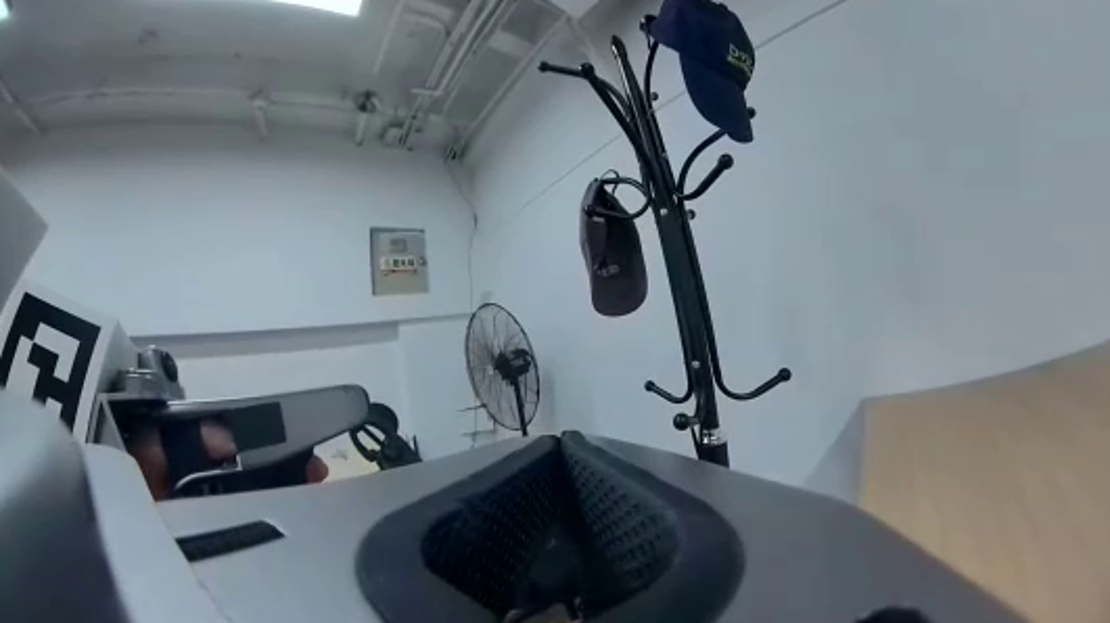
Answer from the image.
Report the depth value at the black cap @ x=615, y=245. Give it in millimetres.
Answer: It's roughly 726mm from the lens.
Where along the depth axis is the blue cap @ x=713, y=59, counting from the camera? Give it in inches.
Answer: The blue cap @ x=713, y=59 sits about 14.3in away.
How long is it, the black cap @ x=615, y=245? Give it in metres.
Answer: I'd guess 0.302m.
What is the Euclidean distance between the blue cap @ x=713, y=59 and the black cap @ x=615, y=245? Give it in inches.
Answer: approx 17.2in
